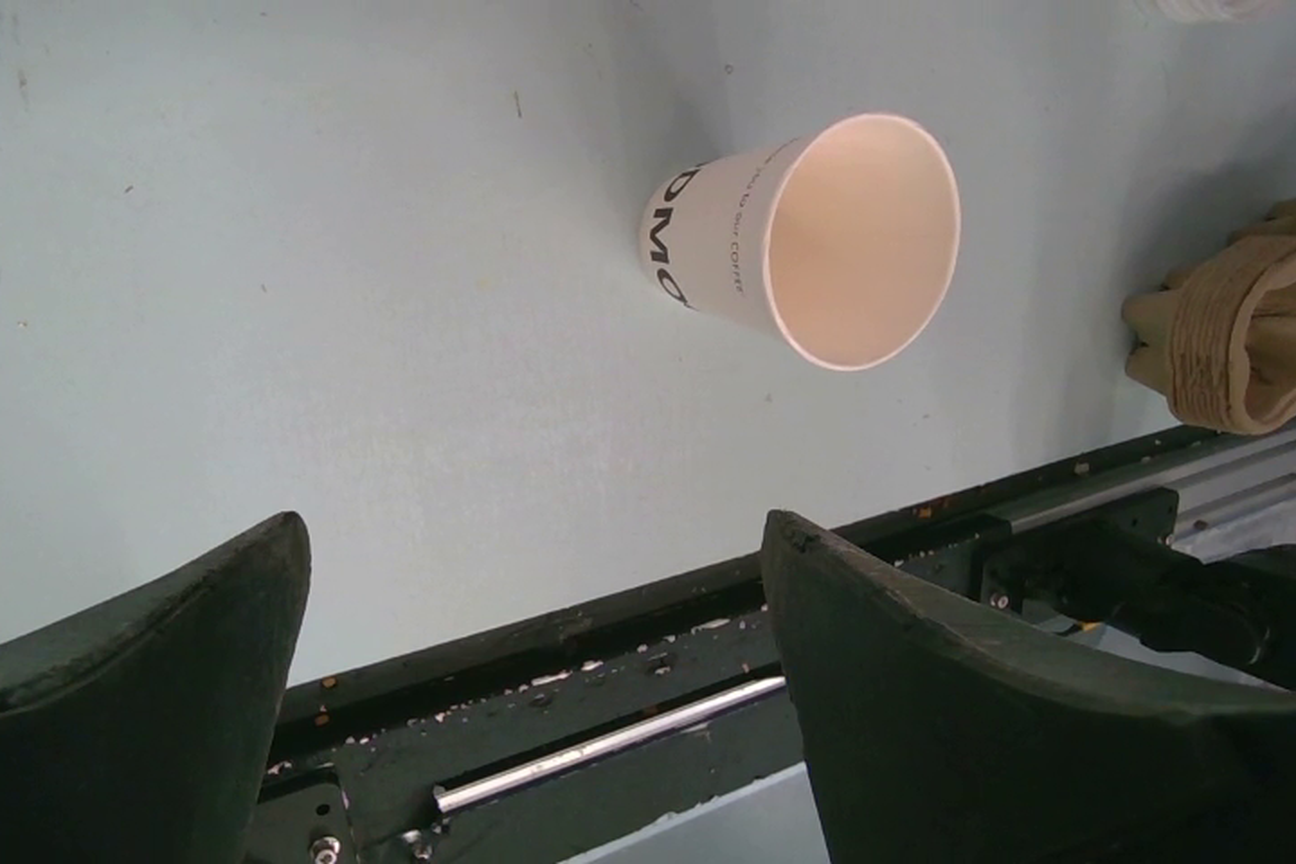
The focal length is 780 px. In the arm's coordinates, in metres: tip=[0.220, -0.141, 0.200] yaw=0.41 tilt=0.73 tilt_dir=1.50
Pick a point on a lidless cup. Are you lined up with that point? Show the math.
Lidless cup: pixel (801, 243)
Going straight down, the gripper lands at: (360, 373)
Offset right in the image ≈ 0.191 m
Offset up in the image ≈ 0.051 m
Image right, in the arm's axes = (cos(yaw), sin(yaw)) = (cos(0.41), sin(0.41)) = (0.917, 0.399)
Image up, in the arm's axes = (-sin(yaw), cos(yaw)) = (-0.399, 0.917)
Move = offset right × image right + offset up × image up = 0.191 × (0.917, 0.399) + 0.051 × (-0.399, 0.917) = (0.155, 0.123) m
Target = tip + move = (0.220, -0.141) + (0.155, 0.123) = (0.375, -0.018) m
Length of the move = √(0.155² + 0.123²) = 0.198 m
Lined up (within 0.02 m)? 0.198 ≥ 0.02, so no
